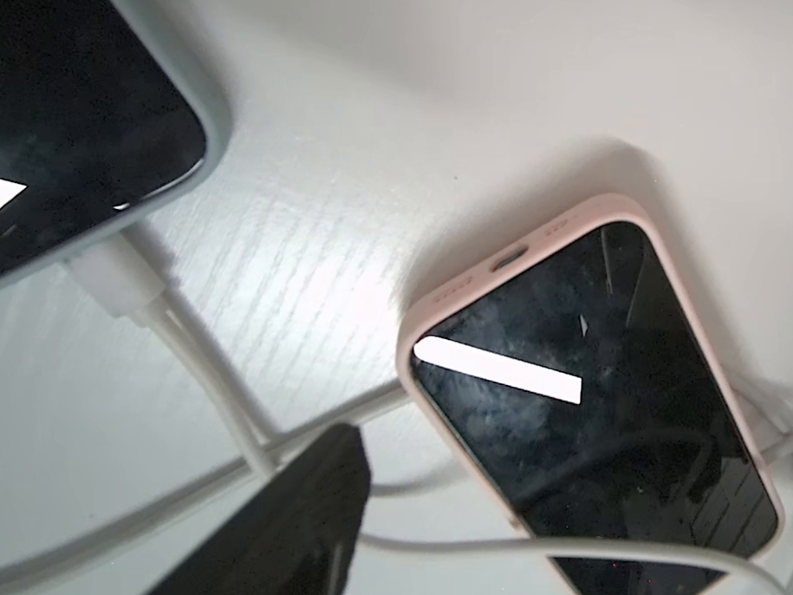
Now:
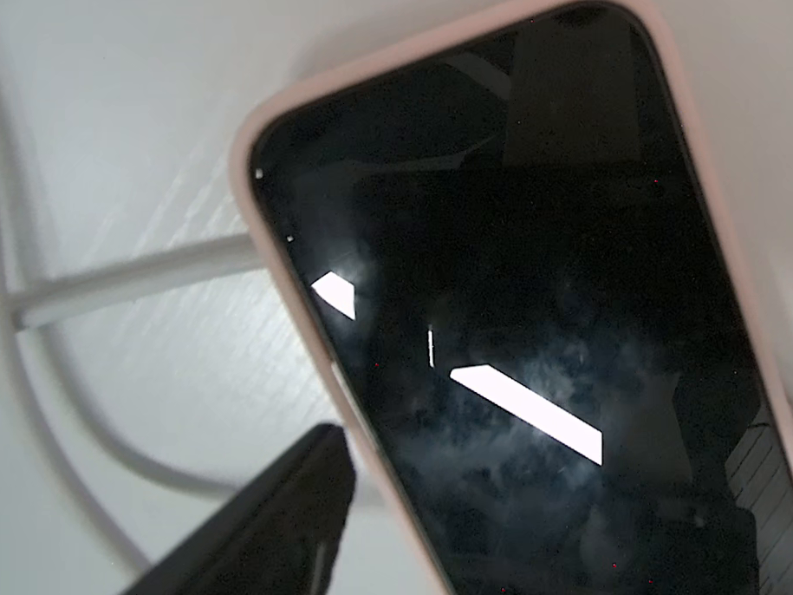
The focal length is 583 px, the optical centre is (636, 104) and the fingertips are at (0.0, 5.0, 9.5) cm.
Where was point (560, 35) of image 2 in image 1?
[593, 241]
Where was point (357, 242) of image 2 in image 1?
[479, 386]
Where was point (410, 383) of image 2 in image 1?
[517, 454]
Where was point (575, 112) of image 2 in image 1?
[606, 282]
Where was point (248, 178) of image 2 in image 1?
[409, 363]
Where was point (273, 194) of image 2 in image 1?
[424, 370]
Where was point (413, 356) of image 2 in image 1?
[519, 438]
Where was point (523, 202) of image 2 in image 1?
[580, 336]
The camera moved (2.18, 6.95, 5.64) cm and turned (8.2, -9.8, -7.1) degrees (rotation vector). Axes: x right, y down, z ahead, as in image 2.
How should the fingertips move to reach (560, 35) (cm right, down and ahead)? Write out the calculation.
Match in image 1: (593, 241)
Lens distortion: small
With the camera's turn undone = (593, 241) rotated by (-8.2, 9.8, 7.1) degrees = (670, 332)
Shift in y = 332 - 35 = 297 px
Pixels from centre = 332 - 104 = 228 px
Depth = (focal length * move down - pixels from centre * move ahead) / shift = (583 * 6.95 - 228 * 5.64) / 297 = (4051.85 - 1285.92) / 297 = 2765.93 / 297 = 9.3 cm
Right of the camera = (x - centre x) * depth / focal length = (560 - 636) * 9.3 / 583 = -1.2 cm
Down from the camera = (y - centre y) * depth / focal length = (35 - 104) * 9.3 / 583 = -1.1 cm
From the fingertips = (right, down, depth) - fingertips = (-1.2, -1.1, 9.3) - (0.0, 5.0, 9.5) = (-1.2, -6.1, -0.2) cm
If I closed now, would that point be between the fingertips? no
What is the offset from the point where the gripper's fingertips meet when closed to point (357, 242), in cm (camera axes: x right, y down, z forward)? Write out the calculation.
Match in image 1: (479, 386)
Lens distortion: small, but non-square pixels can throw off triangulation
Depth ≈ 10.3 cm
Right of the camera = (x - centre x) * depth / focal length = (357 - 636) * 10.3 / 583 = -4.9 cm
Down from the camera = (y - centre y) * depth / focal length = (242 - 104) * 10.3 / 583 = 2.4 cm
From the fingertips = (right, down, depth) - fingertips = (-4.9, 2.4, 10.3) - (0.0, 5.0, 9.5) = (-4.9, -2.6, 0.8) cm
If I closed now, would that point be between the fingertips? no
